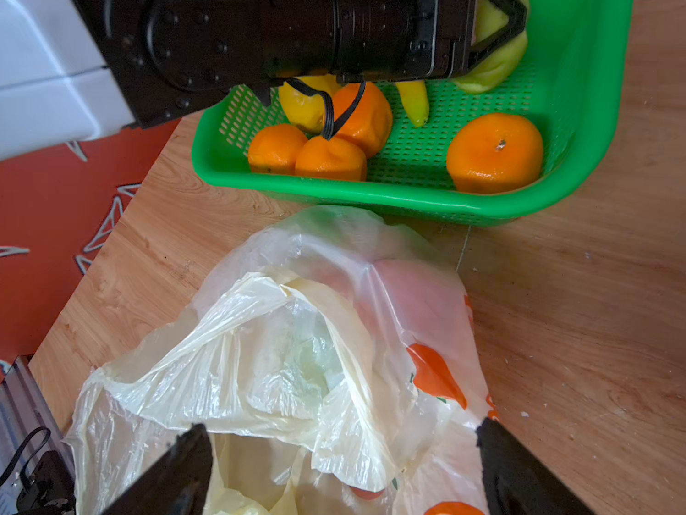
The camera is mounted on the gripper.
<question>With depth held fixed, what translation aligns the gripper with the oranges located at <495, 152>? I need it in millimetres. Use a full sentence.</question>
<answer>Centering the claw on the oranges located at <495, 152> means moving it 121 millimetres right and 50 millimetres up.</answer>
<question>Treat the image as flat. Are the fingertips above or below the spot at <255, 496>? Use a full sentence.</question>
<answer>In the image, the fingertips are above the spot at <255, 496>.</answer>
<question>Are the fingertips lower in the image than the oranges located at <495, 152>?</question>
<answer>Yes.</answer>
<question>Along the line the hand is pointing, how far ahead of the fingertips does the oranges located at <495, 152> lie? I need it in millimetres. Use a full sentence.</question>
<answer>Ignoring sideways offset, the oranges located at <495, 152> are ahead of the fingertips along the tool axis by 190 millimetres.</answer>
